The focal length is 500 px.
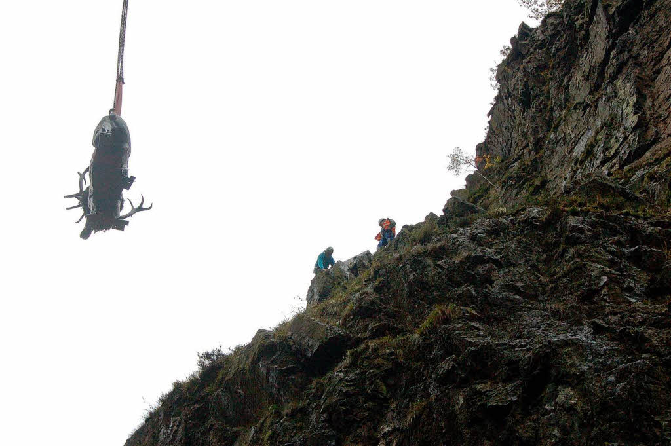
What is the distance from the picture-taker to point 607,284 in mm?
7523

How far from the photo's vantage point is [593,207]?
30.9 feet

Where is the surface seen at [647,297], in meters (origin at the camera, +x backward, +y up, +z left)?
(-7.25, -1.07, -4.49)

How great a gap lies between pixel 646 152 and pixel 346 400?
28.6 ft

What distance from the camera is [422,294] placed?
9734mm

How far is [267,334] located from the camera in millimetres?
11453

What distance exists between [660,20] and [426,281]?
9.62m

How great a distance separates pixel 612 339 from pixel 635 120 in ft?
24.4

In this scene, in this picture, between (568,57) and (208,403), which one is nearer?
(208,403)

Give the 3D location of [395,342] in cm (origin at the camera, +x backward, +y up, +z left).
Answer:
(-877, -209, -105)

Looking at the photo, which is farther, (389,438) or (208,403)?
(208,403)

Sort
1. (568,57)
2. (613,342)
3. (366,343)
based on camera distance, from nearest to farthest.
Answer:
1. (613,342)
2. (366,343)
3. (568,57)

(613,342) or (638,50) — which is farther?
(638,50)

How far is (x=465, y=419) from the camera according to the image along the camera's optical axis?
648 centimetres

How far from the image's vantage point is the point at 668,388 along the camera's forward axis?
5.49 metres

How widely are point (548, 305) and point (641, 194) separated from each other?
158 inches

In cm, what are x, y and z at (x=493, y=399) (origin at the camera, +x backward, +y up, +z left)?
(-650, -229, -205)

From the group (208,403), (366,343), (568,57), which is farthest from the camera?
(568,57)

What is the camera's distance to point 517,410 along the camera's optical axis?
6227 millimetres

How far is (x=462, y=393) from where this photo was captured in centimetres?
682

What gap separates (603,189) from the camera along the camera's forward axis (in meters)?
10.0

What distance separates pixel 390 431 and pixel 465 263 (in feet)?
12.5

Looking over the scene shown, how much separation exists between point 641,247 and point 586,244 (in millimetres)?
804
